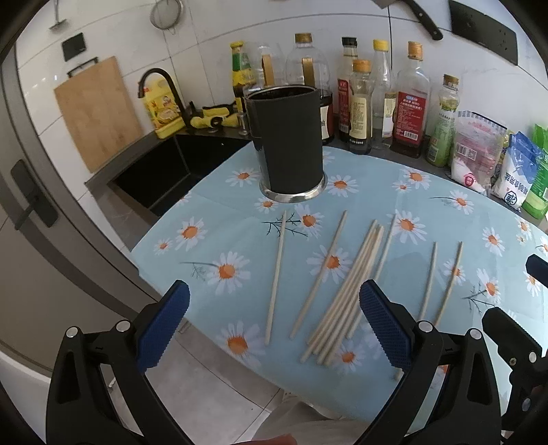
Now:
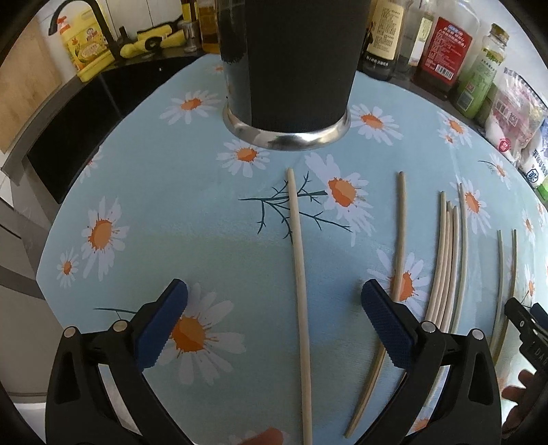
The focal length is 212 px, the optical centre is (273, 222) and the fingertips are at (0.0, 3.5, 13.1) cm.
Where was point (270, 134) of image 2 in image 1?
[281, 195]
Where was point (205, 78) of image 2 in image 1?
[251, 159]
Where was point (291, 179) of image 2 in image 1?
[284, 214]
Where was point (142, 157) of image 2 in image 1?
[216, 201]
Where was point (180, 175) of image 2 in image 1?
[235, 211]
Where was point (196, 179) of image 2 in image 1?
[243, 213]
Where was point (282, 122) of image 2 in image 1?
[284, 189]
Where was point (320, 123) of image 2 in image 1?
[304, 189]
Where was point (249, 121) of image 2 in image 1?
[270, 188]
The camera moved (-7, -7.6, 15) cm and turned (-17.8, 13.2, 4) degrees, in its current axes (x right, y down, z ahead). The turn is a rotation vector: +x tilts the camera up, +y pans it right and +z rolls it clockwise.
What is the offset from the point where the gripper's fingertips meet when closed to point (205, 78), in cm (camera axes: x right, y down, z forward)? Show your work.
In image 1: (251, 159)
Lens distortion: too large to triangulate
Depth by eye ≈ 20.8 cm
Right of the camera ≈ -8.5 cm
Down from the camera ≈ -18.0 cm
From the fingertips = (right, down, depth) - fingertips = (-8.5, -18.0, 20.8) - (0.0, 3.5, 13.1) = (-8.5, -21.5, 7.7) cm
Is that point where the fingertips would close? no
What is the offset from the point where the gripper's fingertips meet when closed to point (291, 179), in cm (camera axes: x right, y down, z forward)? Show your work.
In image 1: (284, 214)
Lens distortion: small
Without the rotation = (284, 214) rotated by (17.8, -13.2, -4) degrees = (230, 145)
Shift in x = 230 - 291 = -61 px
Pixels from centre = 230 - 273 = -43 px
Depth = (focal length * move right - pixels from centre * move ahead) / shift = (212 * (-7) - (-43) * 15) / (-61) = (-1484 - (-645)) / (-61) = -839 / (-61) = 13.8 cm
Right of the camera = (x - centre x) * depth / focal length = (291 - 273) * 13.8 / 212 = 1.2 cm
Down from the camera = (y - centre y) * depth / focal length = (179 - 222) * 13.8 / 212 = -2.8 cm
From the fingertips = (right, down, depth) - fingertips = (1.2, -2.8, 13.8) - (0.0, 3.5, 13.1) = (1.2, -6.3, 0.7) cm
Is that point where the fingertips would close? no
